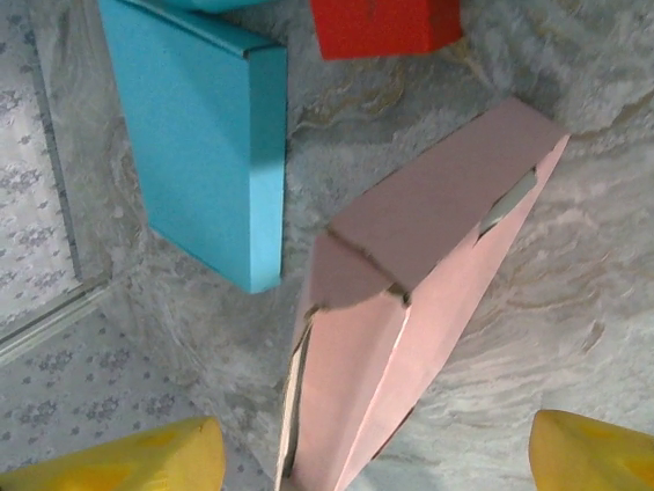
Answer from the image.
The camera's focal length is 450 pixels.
the red box near 387,15 position wrt fingertips	Right 0.006 metres, up 0.086 metres, forward 0.144 metres.
the blue box near 196,137 sideways distance from gripper	Left 0.119 metres.
forward distance from the gripper tips along the approach axis to the blue box near 196,137	0.244 metres.
